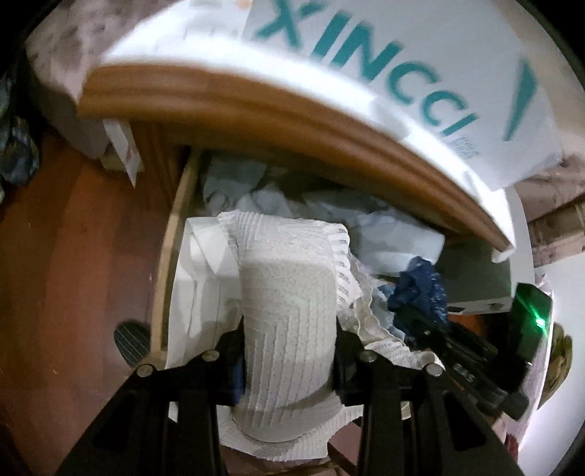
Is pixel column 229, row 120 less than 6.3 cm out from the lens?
no
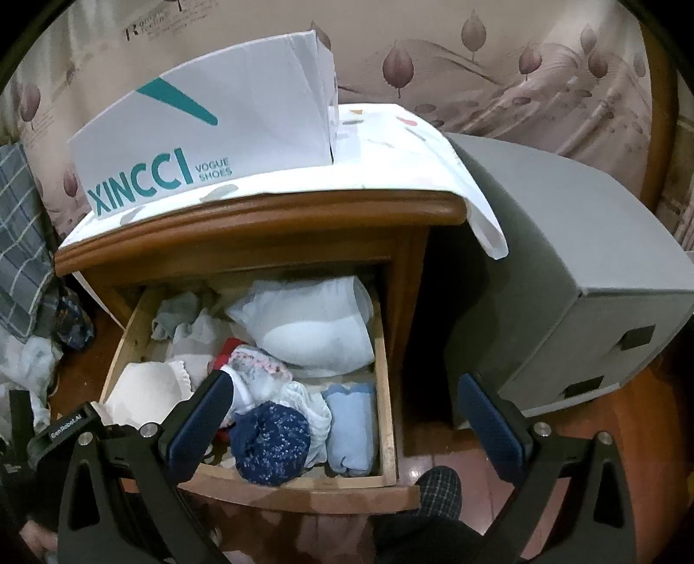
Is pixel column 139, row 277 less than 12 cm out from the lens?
no
